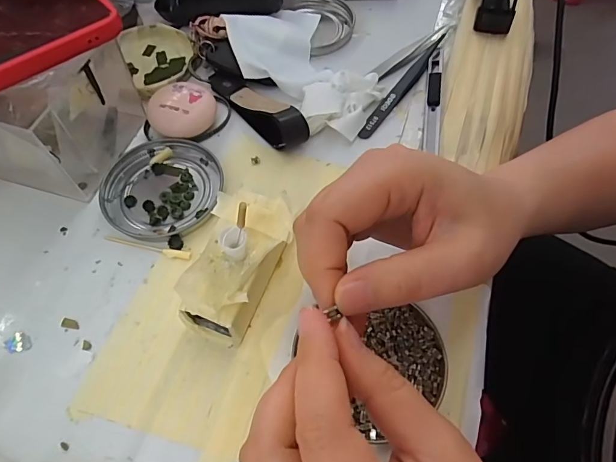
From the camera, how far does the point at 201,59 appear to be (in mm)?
346

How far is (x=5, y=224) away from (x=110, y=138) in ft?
0.289

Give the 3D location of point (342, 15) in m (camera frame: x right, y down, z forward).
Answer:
(0.031, -0.199, 0.390)

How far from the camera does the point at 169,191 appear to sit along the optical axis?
0.942 feet

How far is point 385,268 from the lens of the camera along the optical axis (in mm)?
165

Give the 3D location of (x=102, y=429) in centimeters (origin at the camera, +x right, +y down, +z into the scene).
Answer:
(-10.5, 10.1, 21.8)

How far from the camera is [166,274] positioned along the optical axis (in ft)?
0.852

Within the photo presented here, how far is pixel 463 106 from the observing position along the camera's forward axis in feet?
1.050

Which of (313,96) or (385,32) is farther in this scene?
(385,32)

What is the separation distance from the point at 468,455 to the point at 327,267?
0.082m

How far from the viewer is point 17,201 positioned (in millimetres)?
288

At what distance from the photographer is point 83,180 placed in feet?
0.960

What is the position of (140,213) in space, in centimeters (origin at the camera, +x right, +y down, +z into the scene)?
(-11.1, -1.2, 28.0)

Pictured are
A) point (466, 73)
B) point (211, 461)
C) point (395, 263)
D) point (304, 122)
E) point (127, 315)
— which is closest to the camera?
point (395, 263)

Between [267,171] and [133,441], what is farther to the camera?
[267,171]

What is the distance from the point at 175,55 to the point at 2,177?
16.4 centimetres

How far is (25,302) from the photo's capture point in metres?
0.253

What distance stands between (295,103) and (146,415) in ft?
0.764

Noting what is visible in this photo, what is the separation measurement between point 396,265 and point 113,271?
18.2 centimetres

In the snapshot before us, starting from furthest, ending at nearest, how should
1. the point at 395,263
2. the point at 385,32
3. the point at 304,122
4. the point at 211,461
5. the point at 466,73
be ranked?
the point at 385,32 > the point at 466,73 > the point at 304,122 > the point at 211,461 > the point at 395,263

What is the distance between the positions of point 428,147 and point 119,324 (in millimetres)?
233

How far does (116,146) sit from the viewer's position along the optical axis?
1.032 ft

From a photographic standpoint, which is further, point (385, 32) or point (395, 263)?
point (385, 32)
